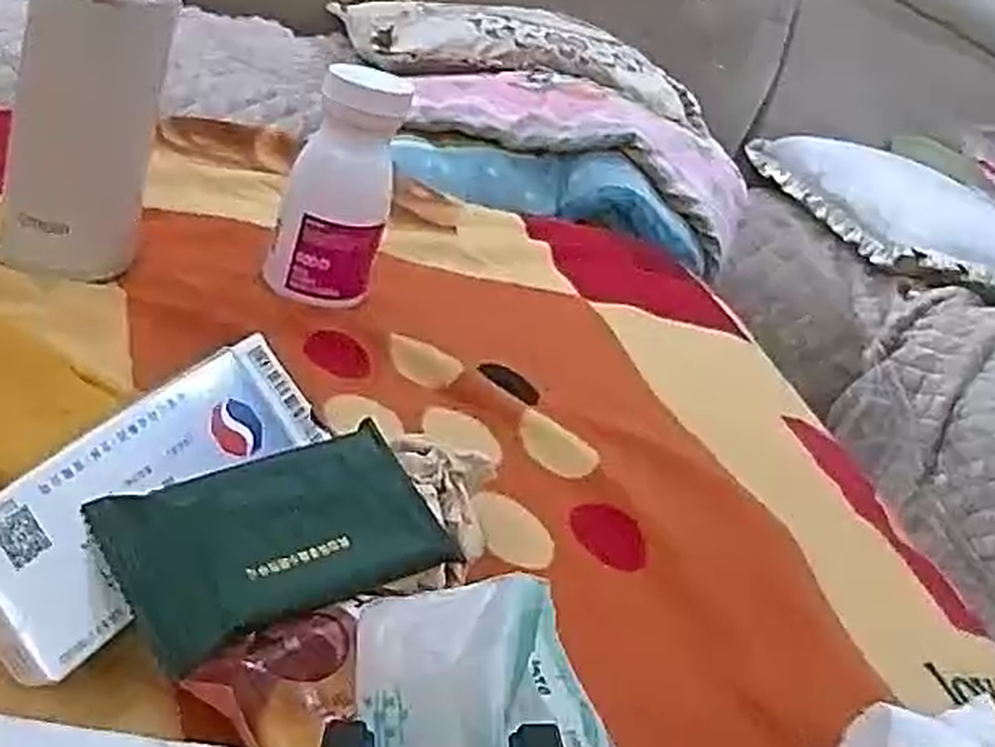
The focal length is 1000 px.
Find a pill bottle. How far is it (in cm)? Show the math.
Location: (347, 183)
Opposite edges: (288, 172), (390, 199)
Apparent span = √((390 - 288)² + (199 - 172)²) = 106 px
Real span ≈ 4.7 cm
Distance = focal length × real span / apparent span = 1000 × 4.7 / 106 = 44.3 cm
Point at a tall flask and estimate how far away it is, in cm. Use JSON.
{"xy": [93, 72], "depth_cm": 35.1}
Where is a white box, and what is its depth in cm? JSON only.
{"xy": [99, 477], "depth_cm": 25.0}
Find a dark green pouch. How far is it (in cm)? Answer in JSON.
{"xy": [272, 560], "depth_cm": 25.2}
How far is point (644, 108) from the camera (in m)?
1.129
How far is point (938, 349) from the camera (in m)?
1.226
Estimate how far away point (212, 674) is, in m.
0.239
